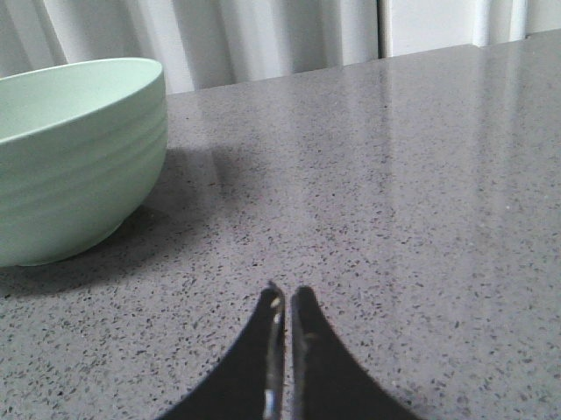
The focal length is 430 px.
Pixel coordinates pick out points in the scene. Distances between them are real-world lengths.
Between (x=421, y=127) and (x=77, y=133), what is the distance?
0.278 m

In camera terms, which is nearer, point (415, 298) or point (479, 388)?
point (479, 388)

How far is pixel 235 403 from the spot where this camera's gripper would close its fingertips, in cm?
5.2

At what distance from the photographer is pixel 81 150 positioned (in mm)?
214

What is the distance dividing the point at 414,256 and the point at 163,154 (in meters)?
0.170

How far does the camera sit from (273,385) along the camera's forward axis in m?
0.075

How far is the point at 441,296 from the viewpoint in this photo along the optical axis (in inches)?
7.88

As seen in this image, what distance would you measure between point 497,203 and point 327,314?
13.2 centimetres

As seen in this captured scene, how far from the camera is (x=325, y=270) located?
8.99 inches

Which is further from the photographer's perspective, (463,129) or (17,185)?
(463,129)

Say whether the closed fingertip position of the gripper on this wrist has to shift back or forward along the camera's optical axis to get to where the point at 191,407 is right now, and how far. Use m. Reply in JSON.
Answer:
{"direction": "back", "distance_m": 0.051}

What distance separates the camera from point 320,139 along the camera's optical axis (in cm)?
38.8

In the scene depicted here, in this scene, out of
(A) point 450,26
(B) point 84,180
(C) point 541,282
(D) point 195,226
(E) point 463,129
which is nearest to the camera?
(C) point 541,282

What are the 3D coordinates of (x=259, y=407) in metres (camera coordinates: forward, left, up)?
(0.065, 0.004, -0.031)

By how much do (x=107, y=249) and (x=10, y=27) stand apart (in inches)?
19.21

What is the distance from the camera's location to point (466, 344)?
0.176 m

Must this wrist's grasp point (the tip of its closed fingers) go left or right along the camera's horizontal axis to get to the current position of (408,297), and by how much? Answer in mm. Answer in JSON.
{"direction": "right", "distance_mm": 58}

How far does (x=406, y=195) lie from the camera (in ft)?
0.924

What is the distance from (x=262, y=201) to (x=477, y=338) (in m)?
0.168

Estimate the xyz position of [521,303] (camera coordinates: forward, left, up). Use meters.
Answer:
(0.189, -0.104, -0.045)

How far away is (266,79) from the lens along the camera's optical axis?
1.999 ft

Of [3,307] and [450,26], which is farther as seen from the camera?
[450,26]

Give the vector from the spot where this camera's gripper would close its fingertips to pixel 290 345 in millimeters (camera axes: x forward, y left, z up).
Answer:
(-17, -1, -2)

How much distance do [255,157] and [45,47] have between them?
0.420 meters

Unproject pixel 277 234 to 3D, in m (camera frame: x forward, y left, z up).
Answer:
(0.265, 0.004, -0.021)

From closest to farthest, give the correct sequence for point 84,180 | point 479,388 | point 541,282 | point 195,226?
1. point 479,388
2. point 541,282
3. point 84,180
4. point 195,226

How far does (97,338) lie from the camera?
0.690 ft
